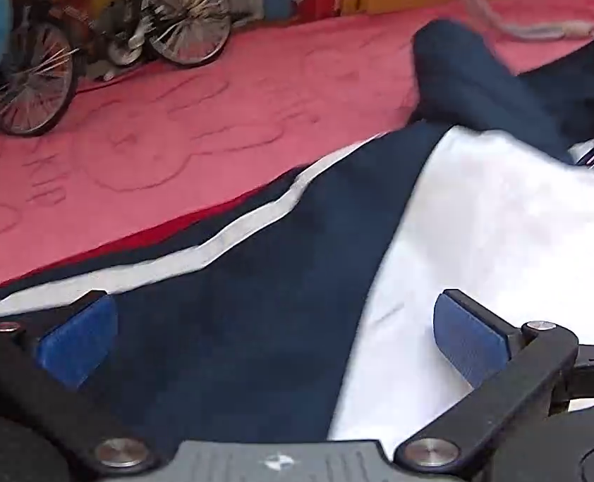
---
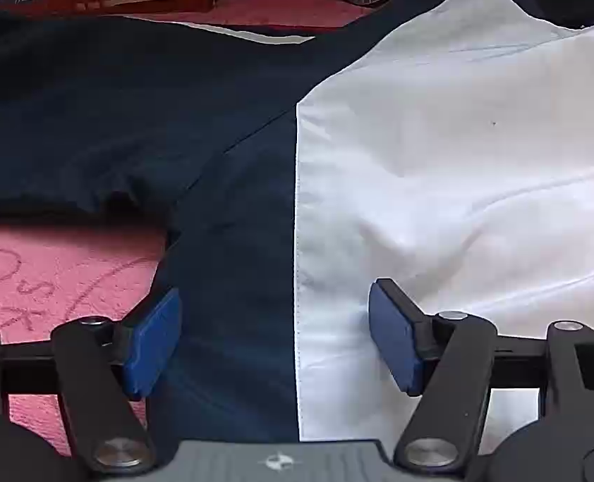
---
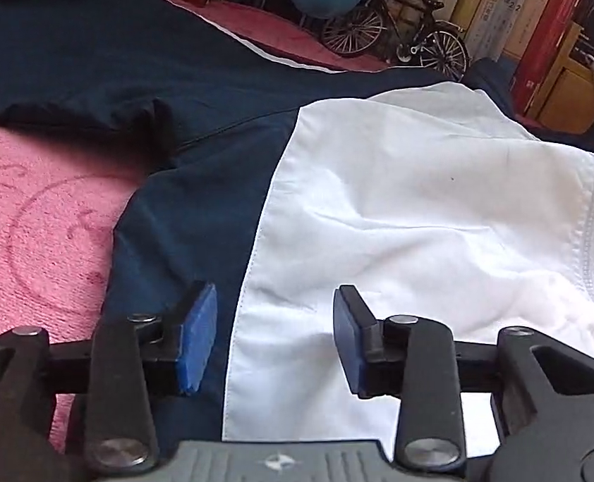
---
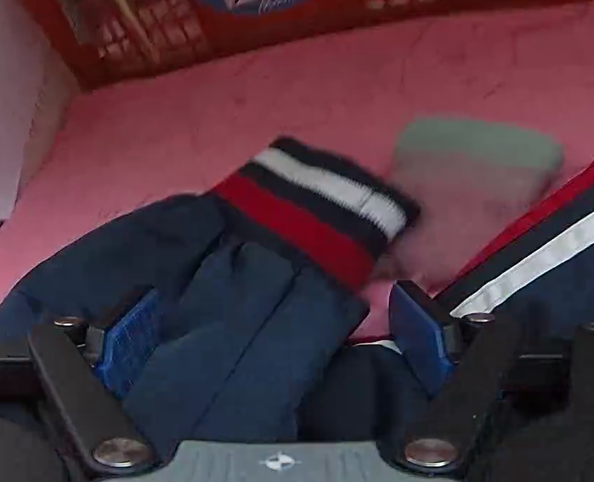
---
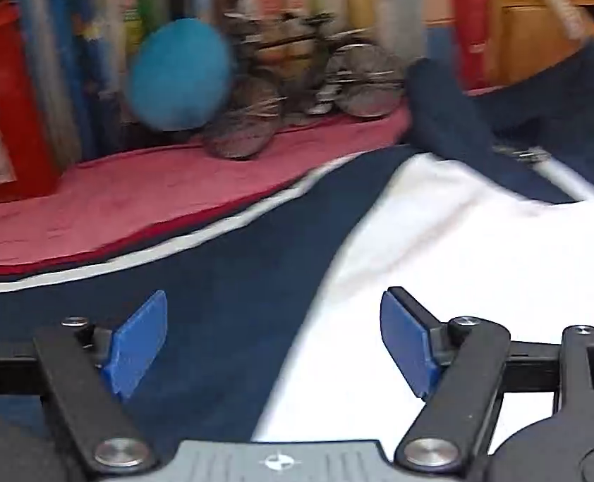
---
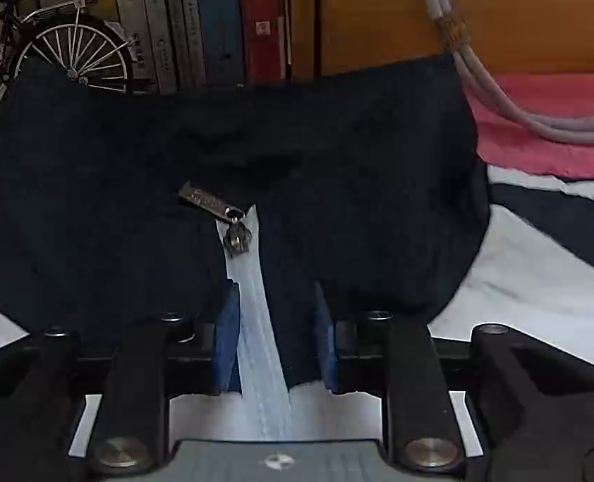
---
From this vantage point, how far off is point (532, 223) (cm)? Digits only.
16.3
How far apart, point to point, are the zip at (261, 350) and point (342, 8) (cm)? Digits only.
16.9
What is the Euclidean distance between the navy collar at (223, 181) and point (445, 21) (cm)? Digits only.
12.2
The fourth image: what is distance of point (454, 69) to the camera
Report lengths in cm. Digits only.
22.6
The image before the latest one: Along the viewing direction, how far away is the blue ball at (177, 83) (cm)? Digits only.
32.0
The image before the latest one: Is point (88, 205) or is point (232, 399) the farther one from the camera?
point (88, 205)
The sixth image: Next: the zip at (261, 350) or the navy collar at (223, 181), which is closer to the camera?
zip
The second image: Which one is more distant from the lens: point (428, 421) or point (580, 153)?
point (580, 153)
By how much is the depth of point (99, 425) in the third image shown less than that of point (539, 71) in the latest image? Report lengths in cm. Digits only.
21.3
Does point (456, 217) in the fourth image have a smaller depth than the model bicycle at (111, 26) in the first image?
yes
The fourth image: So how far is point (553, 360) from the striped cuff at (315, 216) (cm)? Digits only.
10.3
